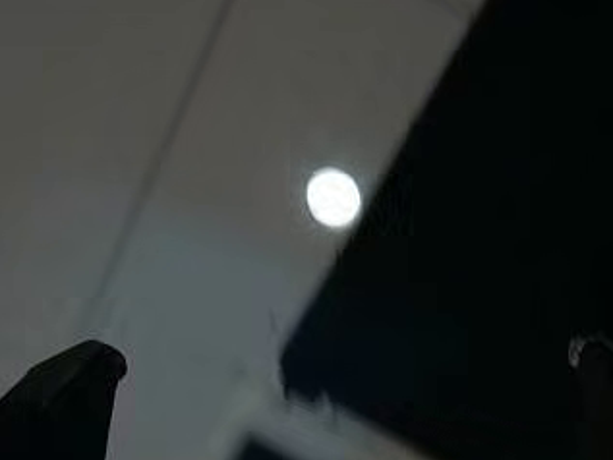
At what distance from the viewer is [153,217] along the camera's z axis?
72.4 cm

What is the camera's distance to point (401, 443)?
0.638 meters

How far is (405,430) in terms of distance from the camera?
63.3 cm

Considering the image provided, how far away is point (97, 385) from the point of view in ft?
0.324

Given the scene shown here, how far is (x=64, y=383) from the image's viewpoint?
0.303 feet

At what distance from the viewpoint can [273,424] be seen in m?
0.683

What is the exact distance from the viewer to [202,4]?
0.695m

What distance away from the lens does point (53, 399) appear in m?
0.088

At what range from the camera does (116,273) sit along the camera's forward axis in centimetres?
74.4
